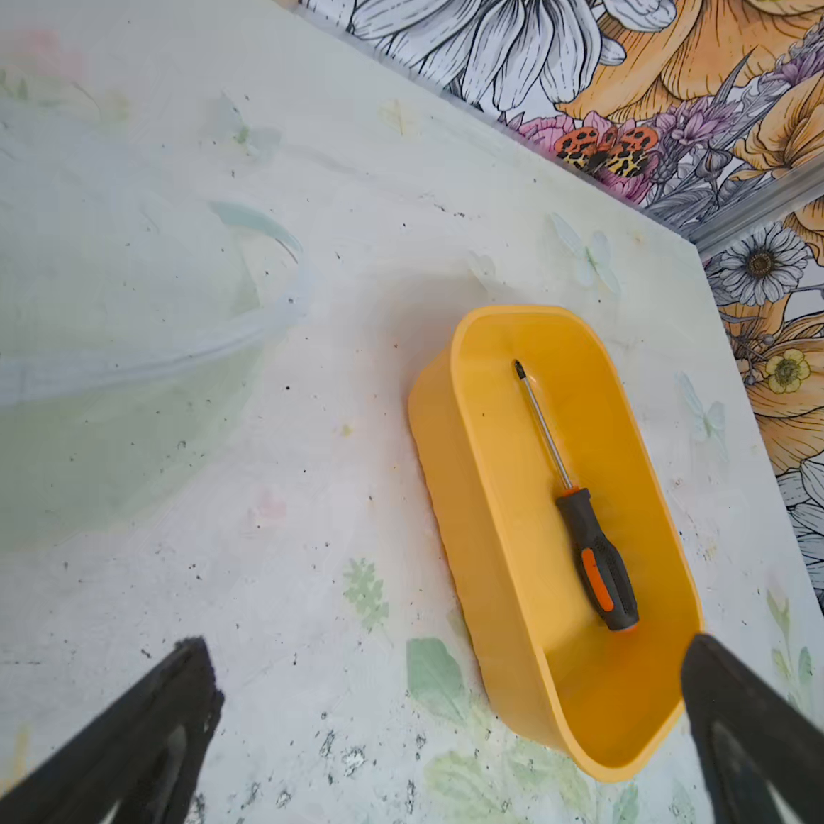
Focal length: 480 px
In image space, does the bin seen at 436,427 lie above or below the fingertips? above
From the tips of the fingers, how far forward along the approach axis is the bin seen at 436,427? approximately 18.2 centimetres
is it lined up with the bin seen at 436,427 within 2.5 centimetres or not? no
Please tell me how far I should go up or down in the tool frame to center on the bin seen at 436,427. 5.3 centimetres down
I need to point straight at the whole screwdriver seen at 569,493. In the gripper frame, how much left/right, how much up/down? 9.5 centimetres right, then 14.1 centimetres down
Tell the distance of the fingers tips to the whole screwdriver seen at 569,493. approximately 29.3 centimetres
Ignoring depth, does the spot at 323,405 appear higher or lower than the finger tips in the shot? higher
